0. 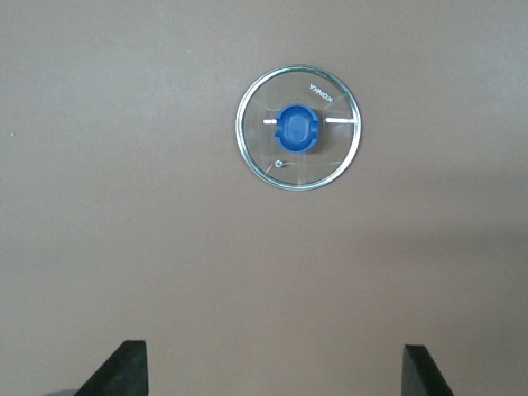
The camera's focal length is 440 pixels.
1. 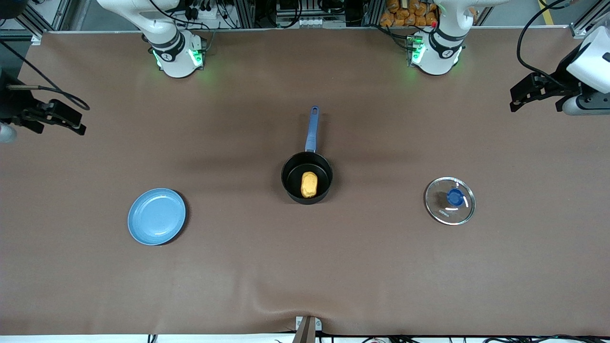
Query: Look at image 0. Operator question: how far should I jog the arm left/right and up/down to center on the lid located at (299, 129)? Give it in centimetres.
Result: 1 centimetre to the right, 12 centimetres up
